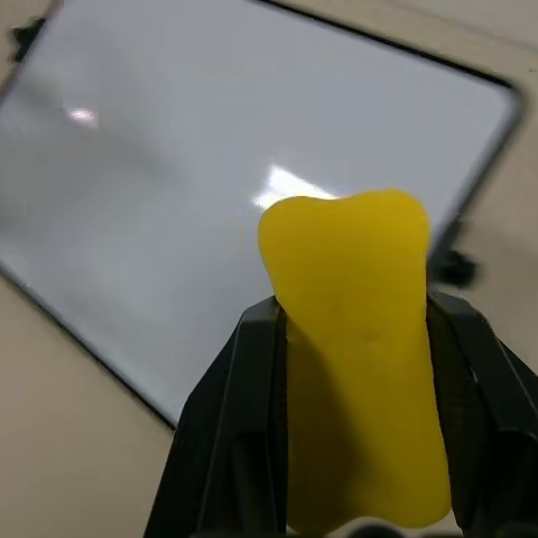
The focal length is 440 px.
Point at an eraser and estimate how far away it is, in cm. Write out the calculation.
Location: (350, 325)
Endpoints: (341, 198), (366, 516)
Apparent size = √((366 − 341)² + (516 − 198)²) = 319 px
Actual size ≈ 6.3 cm
Depth = focal length × actual size ÷ apparent size = 440 × 6.3 ÷ 319 = 8.7 cm
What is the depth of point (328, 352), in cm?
8.8
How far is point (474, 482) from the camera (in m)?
0.068
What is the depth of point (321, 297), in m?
0.088
